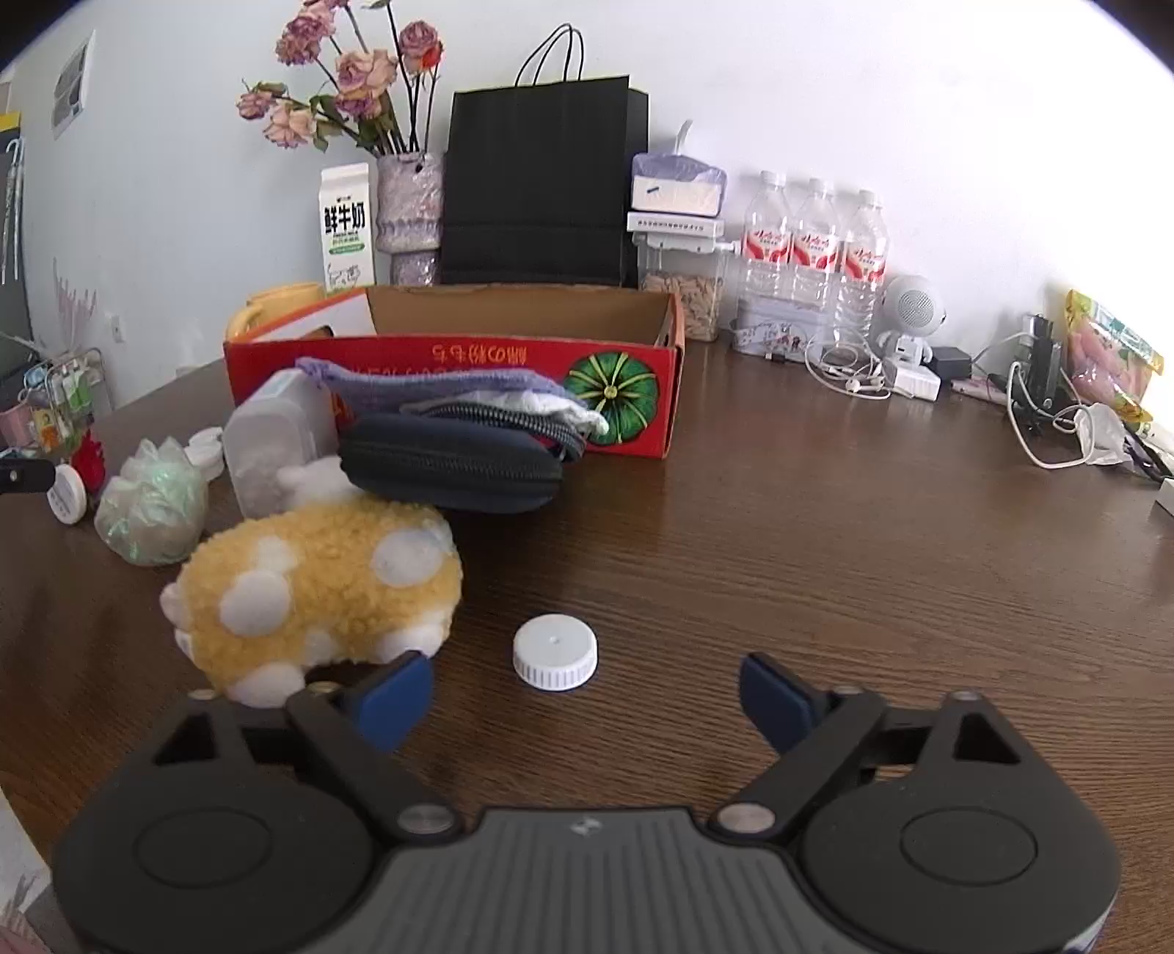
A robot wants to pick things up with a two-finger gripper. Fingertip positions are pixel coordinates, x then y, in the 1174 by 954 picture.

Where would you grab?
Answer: [[485, 657], [625, 658]]

